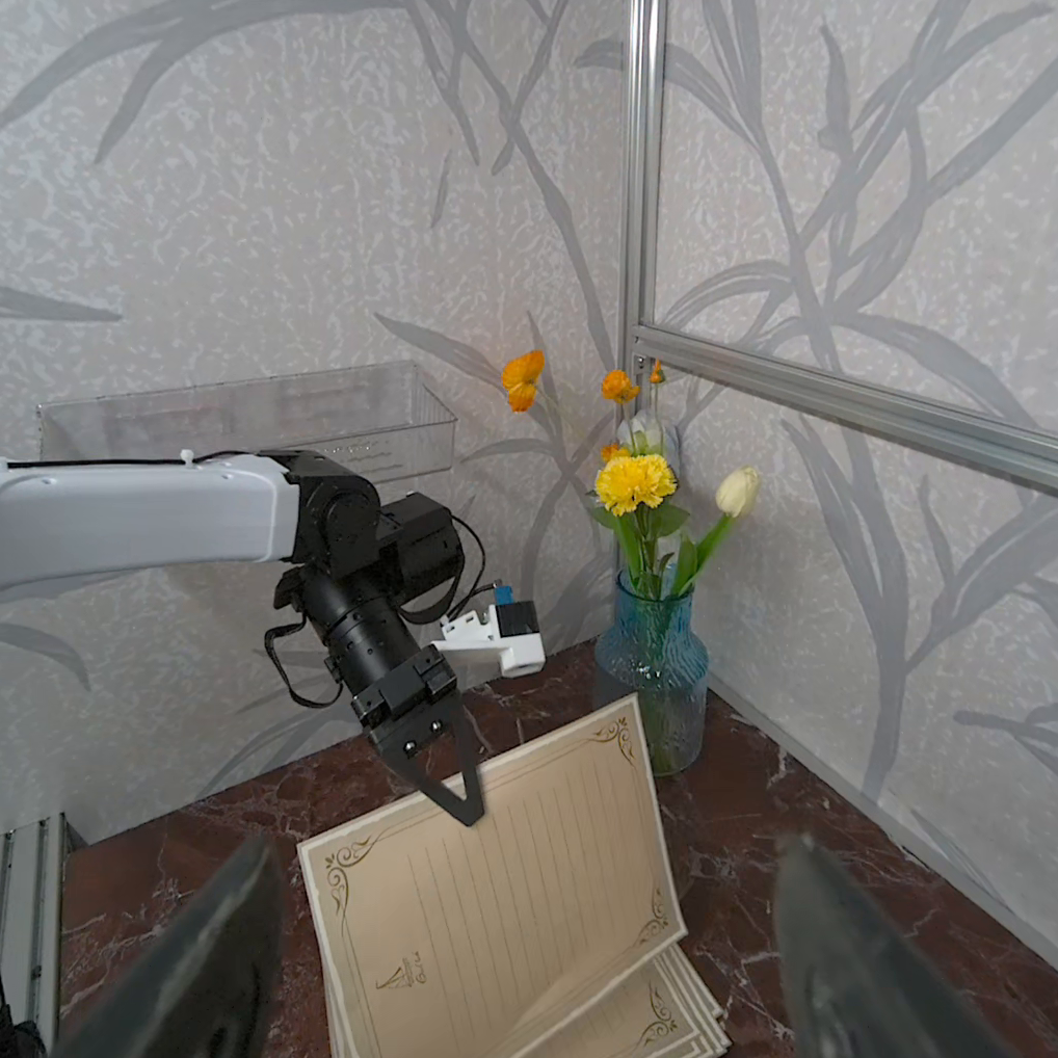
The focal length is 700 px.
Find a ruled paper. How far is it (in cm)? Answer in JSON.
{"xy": [480, 928], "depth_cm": 48.4}
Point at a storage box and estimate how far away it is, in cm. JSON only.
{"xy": [225, 418], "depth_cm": 68.0}
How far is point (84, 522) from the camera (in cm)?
35.9
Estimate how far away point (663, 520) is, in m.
0.705
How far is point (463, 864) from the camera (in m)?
0.478
